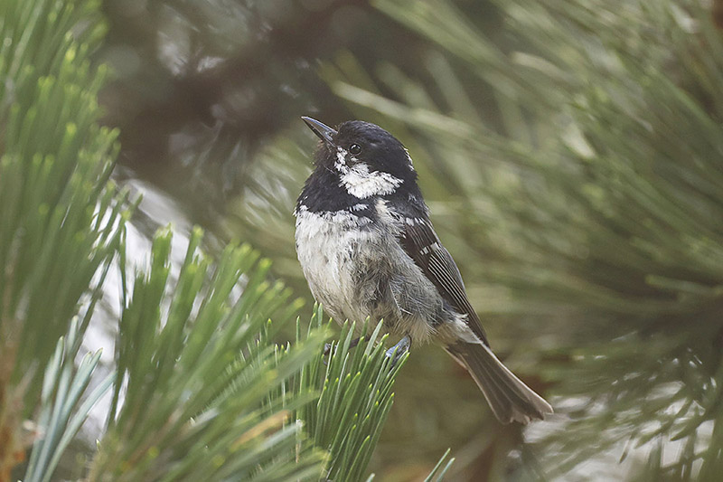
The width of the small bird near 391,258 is 39 mm.
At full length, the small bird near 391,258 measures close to 106 mm.
